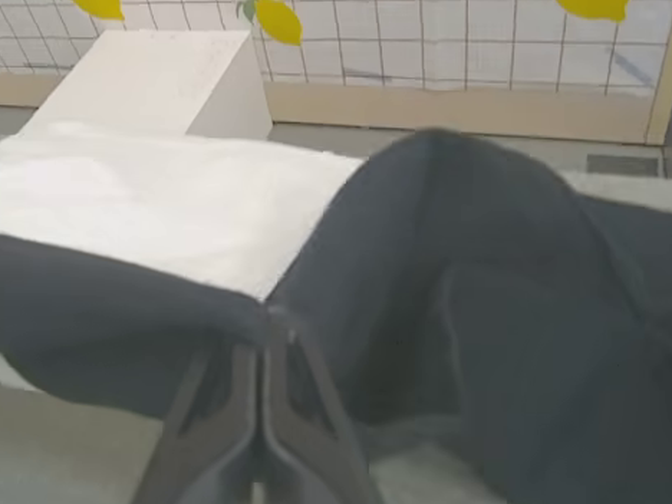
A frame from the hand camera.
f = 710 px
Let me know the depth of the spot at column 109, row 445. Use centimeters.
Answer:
24.5 centimeters
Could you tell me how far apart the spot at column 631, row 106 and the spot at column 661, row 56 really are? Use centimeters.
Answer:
6.6 centimeters
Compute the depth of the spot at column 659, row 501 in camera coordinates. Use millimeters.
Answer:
209 millimeters
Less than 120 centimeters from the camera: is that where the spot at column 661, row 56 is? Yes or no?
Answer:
Yes
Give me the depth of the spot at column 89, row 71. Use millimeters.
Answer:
865 millimeters
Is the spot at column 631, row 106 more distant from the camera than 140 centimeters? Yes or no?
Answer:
No
